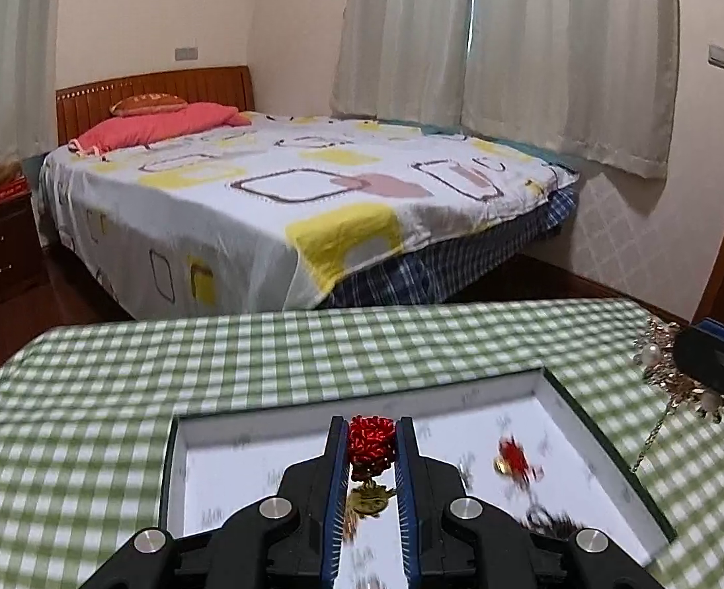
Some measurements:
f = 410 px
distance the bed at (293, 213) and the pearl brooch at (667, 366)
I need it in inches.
21.8 in
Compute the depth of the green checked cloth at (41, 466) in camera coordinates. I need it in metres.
0.254 m
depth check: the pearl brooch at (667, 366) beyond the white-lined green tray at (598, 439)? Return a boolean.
false
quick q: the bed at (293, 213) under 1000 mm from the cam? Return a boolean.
true
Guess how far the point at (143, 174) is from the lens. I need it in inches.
37.0 in
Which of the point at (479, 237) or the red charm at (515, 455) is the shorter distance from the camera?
the red charm at (515, 455)
